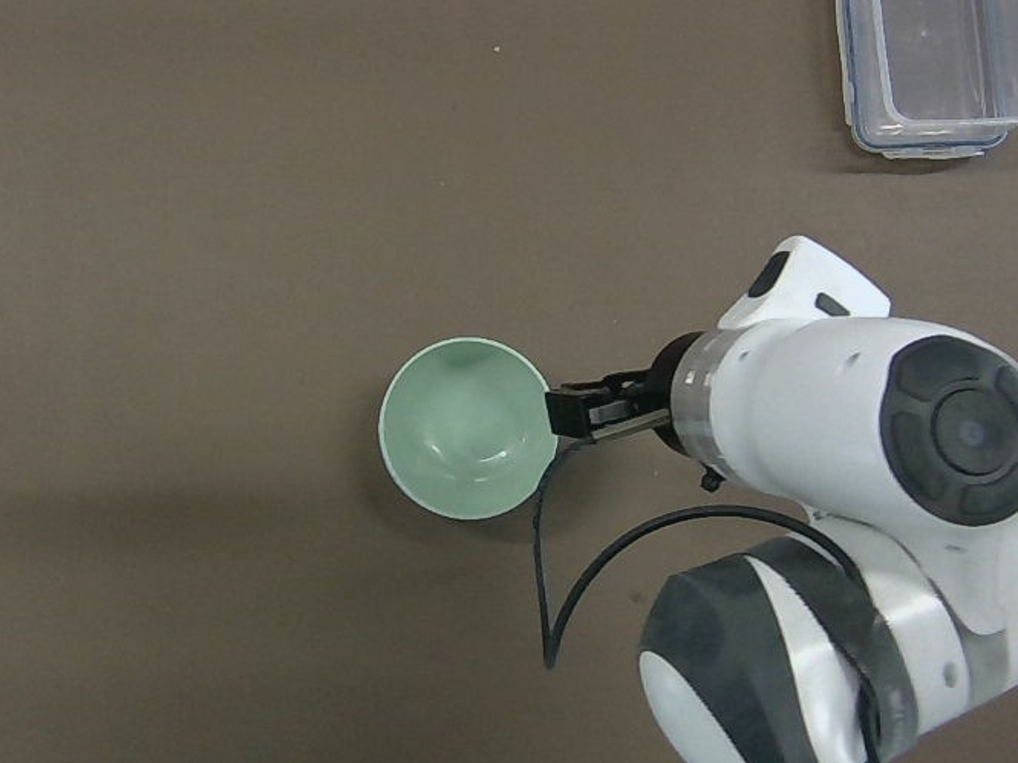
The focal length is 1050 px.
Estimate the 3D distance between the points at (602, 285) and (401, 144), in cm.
20.5
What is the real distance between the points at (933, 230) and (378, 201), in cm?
46.1
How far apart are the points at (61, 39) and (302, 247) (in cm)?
27.2
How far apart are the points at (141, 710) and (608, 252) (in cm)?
52.3
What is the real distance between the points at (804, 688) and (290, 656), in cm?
50.9
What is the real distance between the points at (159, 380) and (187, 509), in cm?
10.6
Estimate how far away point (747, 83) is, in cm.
88.3
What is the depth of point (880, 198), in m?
0.875
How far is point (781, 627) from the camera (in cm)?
42.2
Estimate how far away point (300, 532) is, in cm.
84.1
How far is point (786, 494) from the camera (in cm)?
43.6
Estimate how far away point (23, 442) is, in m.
0.846
